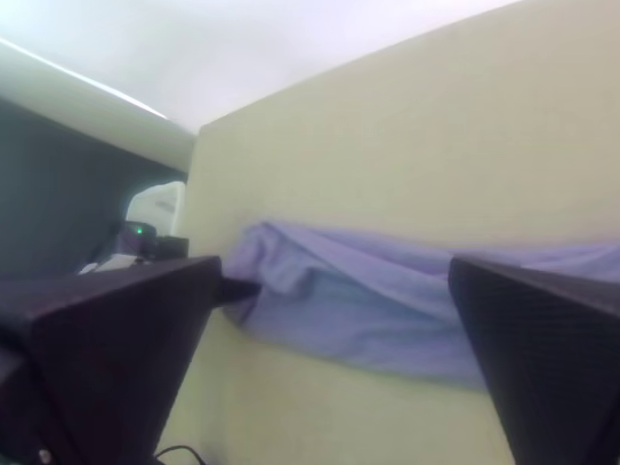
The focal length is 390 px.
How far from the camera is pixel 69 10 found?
626 mm

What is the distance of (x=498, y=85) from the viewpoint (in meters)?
0.349

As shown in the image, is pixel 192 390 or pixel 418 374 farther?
pixel 192 390

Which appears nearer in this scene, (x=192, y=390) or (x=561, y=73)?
(x=561, y=73)

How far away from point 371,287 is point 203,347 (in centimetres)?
36.9

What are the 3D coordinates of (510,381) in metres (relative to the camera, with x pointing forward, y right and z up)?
(0.076, 0.044, -0.036)

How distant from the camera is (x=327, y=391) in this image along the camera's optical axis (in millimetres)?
431

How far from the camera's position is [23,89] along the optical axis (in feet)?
3.536

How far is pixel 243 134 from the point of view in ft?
2.265

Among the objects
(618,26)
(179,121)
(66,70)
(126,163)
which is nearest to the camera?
(618,26)

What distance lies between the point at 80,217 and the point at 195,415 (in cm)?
121.5

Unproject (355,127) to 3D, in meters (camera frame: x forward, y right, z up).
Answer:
(0.485, 0.058, 0.133)

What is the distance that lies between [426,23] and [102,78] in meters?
0.873

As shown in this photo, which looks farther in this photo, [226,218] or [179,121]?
[179,121]

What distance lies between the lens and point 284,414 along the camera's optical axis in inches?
18.50

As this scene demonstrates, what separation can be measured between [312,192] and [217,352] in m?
0.304

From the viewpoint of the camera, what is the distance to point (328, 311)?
0.452 m

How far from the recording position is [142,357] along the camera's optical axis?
75 mm

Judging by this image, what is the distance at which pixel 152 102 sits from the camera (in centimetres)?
104.4

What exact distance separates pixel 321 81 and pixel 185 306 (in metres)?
0.529

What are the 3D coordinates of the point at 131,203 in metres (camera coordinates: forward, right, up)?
(1.084, -0.531, 0.068)

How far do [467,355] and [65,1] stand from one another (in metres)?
0.914

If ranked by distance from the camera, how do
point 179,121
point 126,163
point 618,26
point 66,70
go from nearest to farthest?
1. point 618,26
2. point 66,70
3. point 179,121
4. point 126,163
